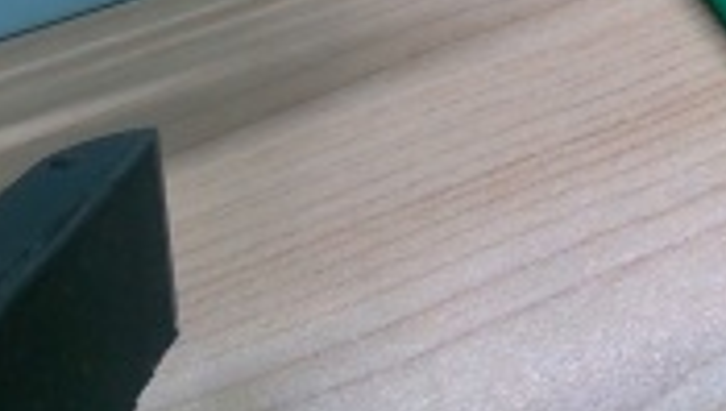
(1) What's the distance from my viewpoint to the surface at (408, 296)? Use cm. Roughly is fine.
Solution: 13cm.
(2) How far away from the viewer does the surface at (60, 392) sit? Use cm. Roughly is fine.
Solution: 7cm.
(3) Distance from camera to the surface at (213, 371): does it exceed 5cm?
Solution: Yes.
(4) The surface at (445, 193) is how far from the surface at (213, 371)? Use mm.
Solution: 42mm.
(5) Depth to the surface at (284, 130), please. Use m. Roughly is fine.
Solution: 0.15m.
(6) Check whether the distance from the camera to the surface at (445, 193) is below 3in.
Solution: No.
